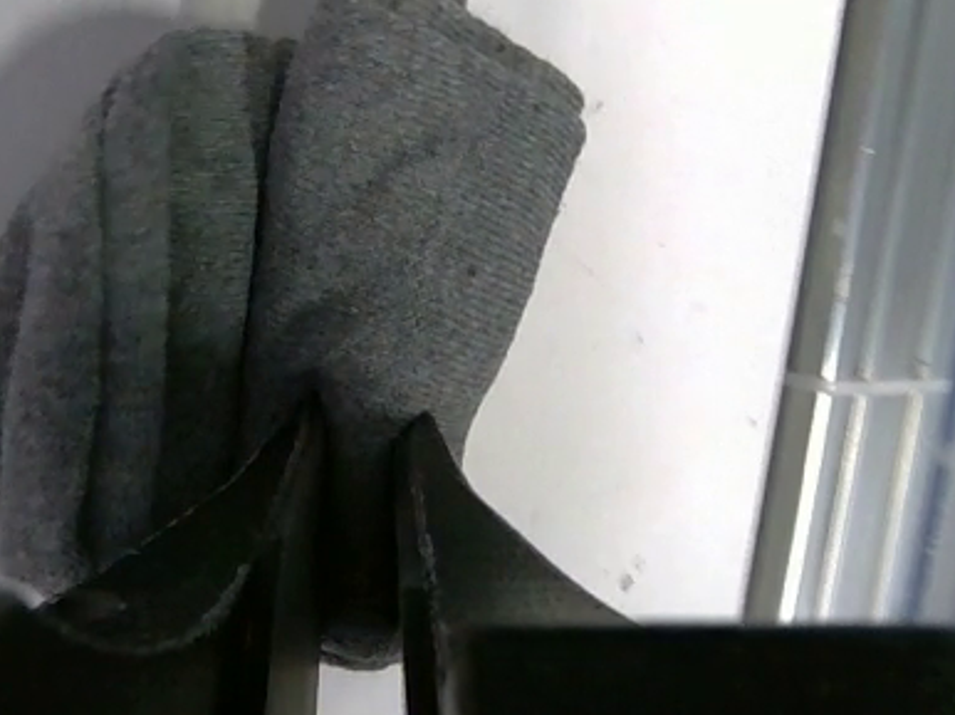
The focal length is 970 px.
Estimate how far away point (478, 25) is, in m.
0.13
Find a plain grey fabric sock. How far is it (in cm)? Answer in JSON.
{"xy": [426, 139], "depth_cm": 12.9}
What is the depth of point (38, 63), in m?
0.13
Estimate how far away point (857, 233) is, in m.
0.24
